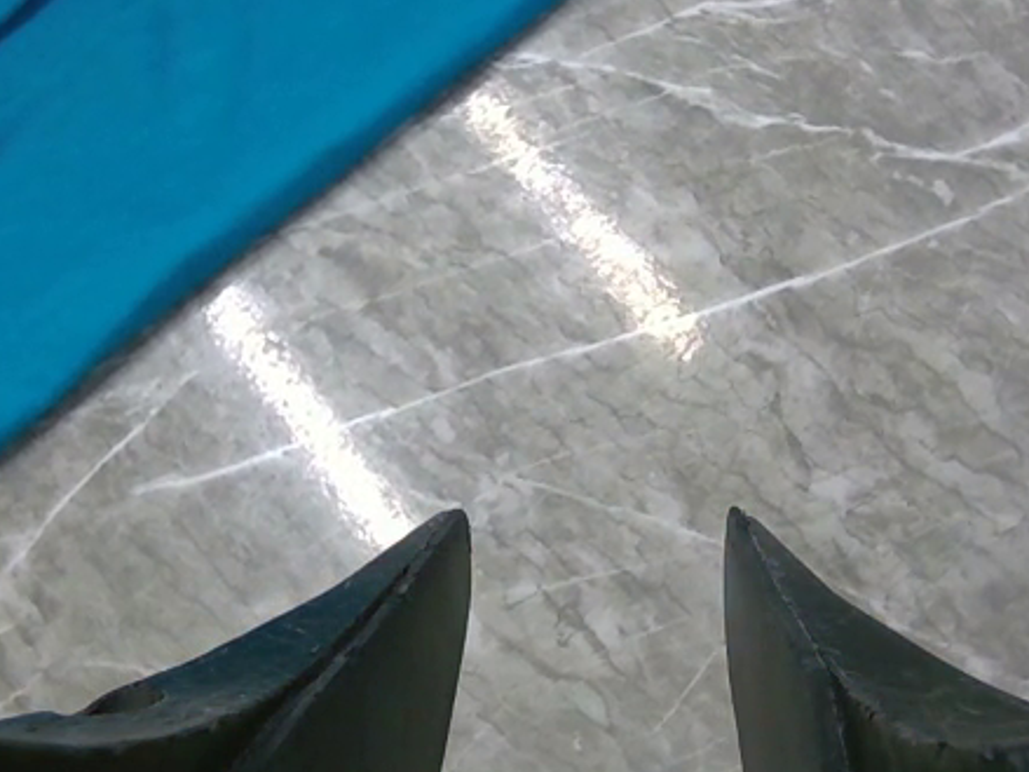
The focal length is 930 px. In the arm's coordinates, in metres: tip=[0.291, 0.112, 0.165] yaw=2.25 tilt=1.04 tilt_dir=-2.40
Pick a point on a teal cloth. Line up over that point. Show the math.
Teal cloth: pixel (120, 64)
Where the gripper would land: (666, 554)
Offset right in the picture ≈ -0.206 m
Offset up in the picture ≈ 0.183 m
Picture right, in the arm's axes = (cos(yaw), sin(yaw)) = (cos(2.25), sin(2.25)) = (-0.628, 0.778)
Picture up, in the arm's axes = (-sin(yaw), cos(yaw)) = (-0.778, -0.628)
Move = offset right × picture right + offset up × picture up = -0.206 × (-0.628, 0.778) + 0.183 × (-0.778, -0.628) = (-0.013, -0.275) m
Target = tip + move = (0.291, 0.112) + (-0.013, -0.275) = (0.278, -0.163) m
Distance to move = √((-0.013)² + (-0.275)²) = 0.275 m
Lined up to begin with (within 0.02 m)? 0.275 ≥ 0.02, so no
